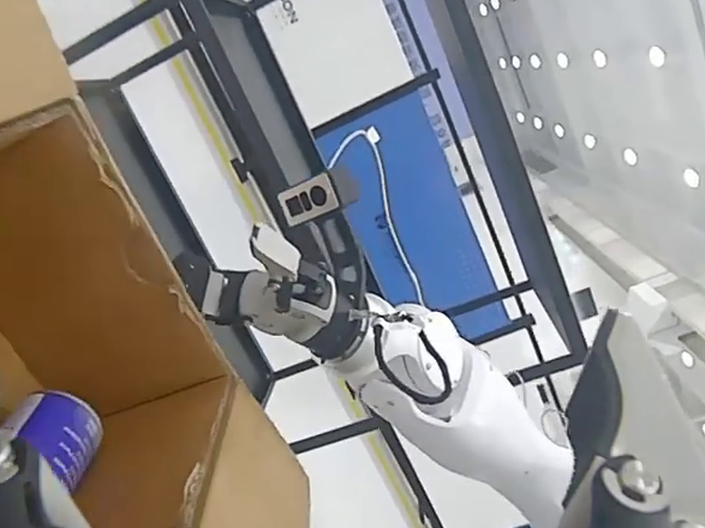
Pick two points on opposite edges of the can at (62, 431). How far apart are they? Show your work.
True size ≈ 6.6 cm
Opposite edges: (29, 397), (91, 461)
Size in pixels = √((91 − 29)² + (461 − 397)²) = 89 px
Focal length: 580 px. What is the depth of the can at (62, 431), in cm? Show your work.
Distance = focal length × true size ÷ size in pixels = 580 × 6.6 ÷ 89 = 43.0 cm
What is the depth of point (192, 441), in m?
0.397
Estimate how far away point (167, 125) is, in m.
2.724
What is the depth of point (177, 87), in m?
2.960
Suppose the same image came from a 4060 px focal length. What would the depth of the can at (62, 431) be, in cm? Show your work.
Distance = focal length × true size ÷ size in pixels = 4060 × 6.6 ÷ 89 = 301.1 cm
